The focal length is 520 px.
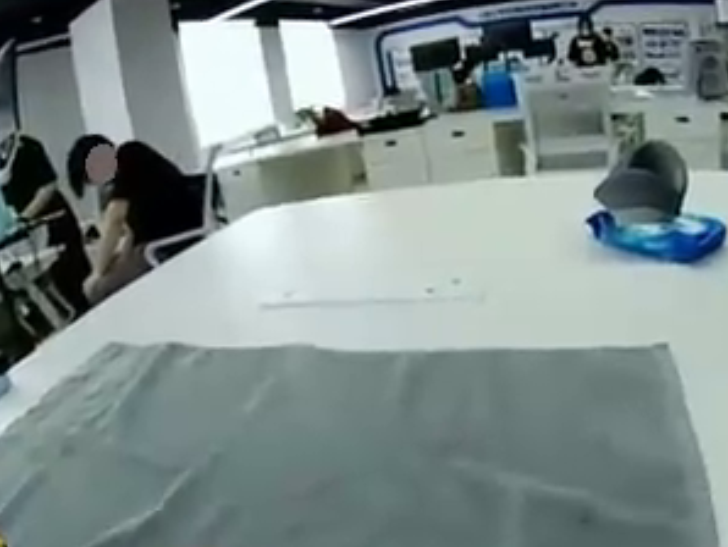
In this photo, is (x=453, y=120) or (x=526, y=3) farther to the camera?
(x=526, y=3)

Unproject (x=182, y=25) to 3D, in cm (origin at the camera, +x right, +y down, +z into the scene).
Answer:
(-225.9, -295.5, 540.1)

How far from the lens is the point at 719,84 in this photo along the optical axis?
259.1 cm

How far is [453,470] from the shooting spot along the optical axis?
0.979 feet

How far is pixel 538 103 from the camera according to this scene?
256.0cm

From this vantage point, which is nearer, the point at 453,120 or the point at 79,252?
the point at 79,252

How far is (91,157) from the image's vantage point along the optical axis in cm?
216.3

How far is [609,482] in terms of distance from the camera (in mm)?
252

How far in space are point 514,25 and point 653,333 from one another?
6.465 m

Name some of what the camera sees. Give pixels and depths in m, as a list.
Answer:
- blue pouch (658, 230): 0.528 m

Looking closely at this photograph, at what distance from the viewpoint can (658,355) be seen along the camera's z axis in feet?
1.159

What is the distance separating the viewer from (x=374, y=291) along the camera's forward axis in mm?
616

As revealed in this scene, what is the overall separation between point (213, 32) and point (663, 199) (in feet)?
21.232

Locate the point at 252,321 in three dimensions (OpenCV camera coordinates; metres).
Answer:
(-0.137, 0.055, 0.624)

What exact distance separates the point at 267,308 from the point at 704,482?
533 millimetres

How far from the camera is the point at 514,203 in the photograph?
0.862 m

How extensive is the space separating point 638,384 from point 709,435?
75 mm

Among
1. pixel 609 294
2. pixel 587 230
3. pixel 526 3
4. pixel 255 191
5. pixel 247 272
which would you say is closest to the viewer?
pixel 609 294
